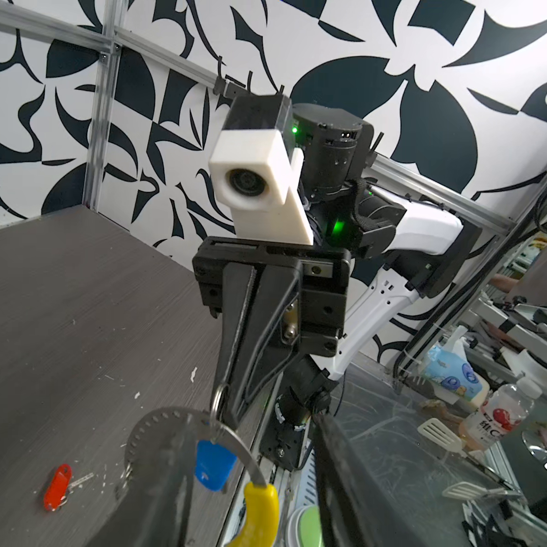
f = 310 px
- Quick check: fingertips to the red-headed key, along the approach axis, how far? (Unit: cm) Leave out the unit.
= 16.2
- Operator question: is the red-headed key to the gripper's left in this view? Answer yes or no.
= Yes.
